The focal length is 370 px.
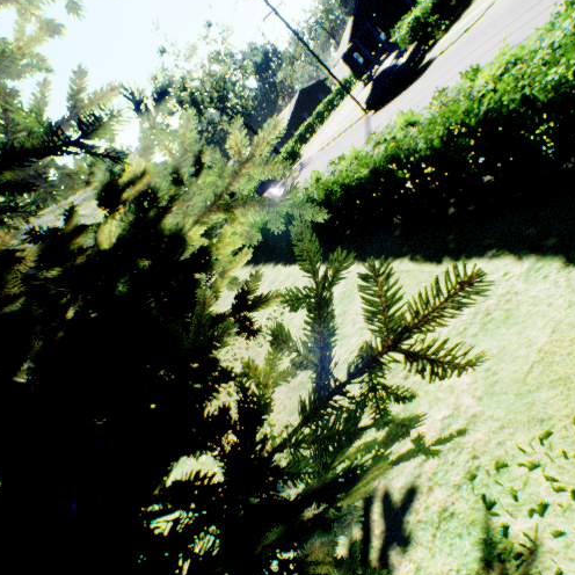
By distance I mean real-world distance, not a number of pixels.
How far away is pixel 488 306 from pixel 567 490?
2.28 metres

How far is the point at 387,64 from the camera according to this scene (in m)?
20.7

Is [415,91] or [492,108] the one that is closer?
[492,108]

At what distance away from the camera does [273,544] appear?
196 centimetres

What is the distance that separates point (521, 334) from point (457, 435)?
2.45 metres

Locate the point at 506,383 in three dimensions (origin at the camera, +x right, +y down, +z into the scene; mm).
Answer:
(2200, 955, 3679)

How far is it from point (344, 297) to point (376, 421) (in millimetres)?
6619

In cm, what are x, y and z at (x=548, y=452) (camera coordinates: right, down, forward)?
(212, 134, 297)

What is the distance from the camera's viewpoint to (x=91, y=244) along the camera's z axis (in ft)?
16.2

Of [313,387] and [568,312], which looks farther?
[568,312]

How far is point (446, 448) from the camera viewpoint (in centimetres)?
373

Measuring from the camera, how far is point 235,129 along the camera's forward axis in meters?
4.42

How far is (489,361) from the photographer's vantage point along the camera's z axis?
4.00m

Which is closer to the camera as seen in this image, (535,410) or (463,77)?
(535,410)

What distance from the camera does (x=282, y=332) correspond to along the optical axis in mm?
1828

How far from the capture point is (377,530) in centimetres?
375

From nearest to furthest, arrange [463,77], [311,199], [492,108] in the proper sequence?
[492,108] < [463,77] < [311,199]

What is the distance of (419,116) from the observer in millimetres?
6358

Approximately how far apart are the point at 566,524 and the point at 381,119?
66.6 feet

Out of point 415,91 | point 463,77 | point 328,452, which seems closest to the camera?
point 328,452

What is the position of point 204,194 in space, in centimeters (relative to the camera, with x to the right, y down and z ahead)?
(-95, -108, 426)

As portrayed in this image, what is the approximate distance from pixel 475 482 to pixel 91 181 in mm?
6585

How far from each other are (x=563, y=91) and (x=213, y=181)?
3820mm
